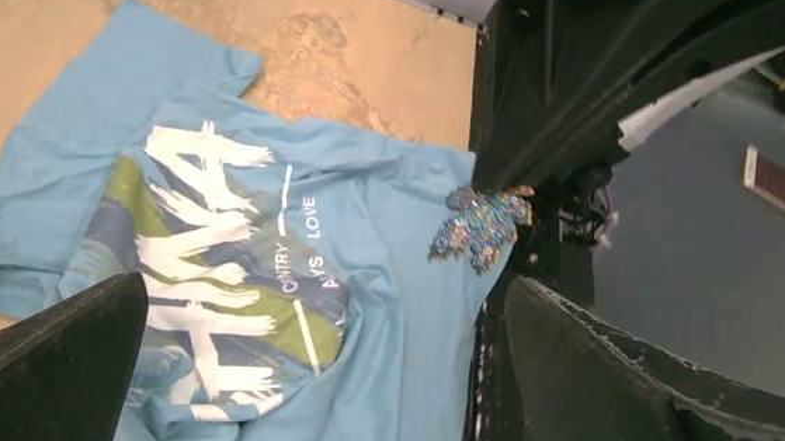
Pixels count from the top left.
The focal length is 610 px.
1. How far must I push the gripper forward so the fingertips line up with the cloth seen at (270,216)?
275 mm in the pointing direction.
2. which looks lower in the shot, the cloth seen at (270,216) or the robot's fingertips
The robot's fingertips are lower in the shot.
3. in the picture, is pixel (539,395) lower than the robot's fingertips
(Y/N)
Y.
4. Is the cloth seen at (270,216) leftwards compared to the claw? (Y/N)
Y.
